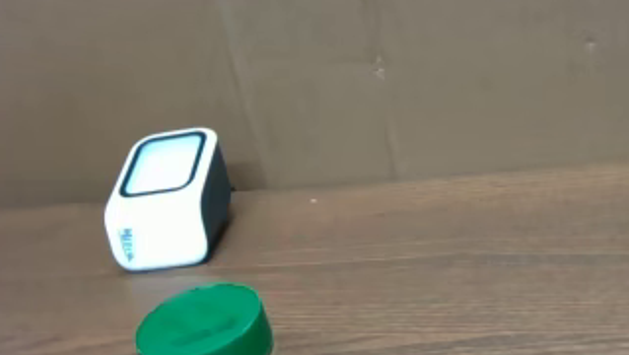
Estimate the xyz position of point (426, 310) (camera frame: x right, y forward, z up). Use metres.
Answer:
(0.078, 0.434, -0.092)

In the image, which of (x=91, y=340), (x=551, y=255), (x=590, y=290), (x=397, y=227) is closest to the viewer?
(x=590, y=290)

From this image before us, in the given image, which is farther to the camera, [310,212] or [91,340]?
[310,212]

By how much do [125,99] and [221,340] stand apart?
18.84 inches

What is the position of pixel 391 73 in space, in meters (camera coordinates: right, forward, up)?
(0.075, 0.615, 0.099)

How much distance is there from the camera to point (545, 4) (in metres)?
0.544

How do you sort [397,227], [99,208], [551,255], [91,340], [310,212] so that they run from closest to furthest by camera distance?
[551,255], [91,340], [397,227], [310,212], [99,208]

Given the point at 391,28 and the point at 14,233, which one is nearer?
the point at 391,28

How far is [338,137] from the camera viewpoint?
0.661 m

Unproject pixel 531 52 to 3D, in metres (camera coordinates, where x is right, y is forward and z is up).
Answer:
(0.196, 0.564, 0.113)

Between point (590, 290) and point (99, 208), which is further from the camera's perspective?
point (99, 208)

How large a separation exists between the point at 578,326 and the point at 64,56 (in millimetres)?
605

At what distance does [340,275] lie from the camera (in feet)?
1.653

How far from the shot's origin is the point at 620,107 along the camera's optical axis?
55.7 centimetres

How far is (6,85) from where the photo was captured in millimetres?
782

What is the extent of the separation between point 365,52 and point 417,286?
0.827 feet

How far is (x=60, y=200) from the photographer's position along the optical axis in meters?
0.830

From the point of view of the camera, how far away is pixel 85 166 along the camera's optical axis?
79.2 cm

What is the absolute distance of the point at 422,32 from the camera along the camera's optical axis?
0.589 m

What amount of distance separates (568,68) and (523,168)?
4.17 inches

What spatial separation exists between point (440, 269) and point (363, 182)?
0.676ft

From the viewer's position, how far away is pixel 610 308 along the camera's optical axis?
15.22 inches

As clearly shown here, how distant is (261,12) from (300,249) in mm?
237
